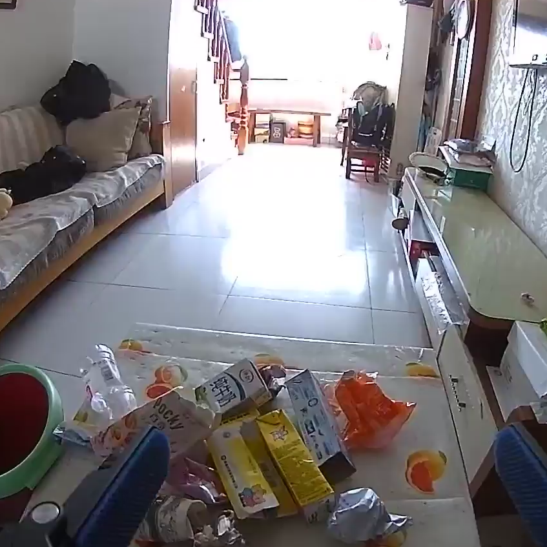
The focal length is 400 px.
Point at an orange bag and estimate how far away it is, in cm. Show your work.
Position in the image: (376, 417)
Edge pixels: (336, 396), (396, 434)
Apparent size = sqrt((396 - 336)^2 + (434 - 396)^2) = 71 px
True size: about 9.3 cm
Distance from the camera = focal length * true size / apparent size = 400 * 9.3 / 71 = 52.4 cm
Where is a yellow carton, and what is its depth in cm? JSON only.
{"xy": [315, 496], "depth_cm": 36.5}
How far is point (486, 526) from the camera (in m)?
0.823
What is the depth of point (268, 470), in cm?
40.6
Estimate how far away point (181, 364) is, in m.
0.593
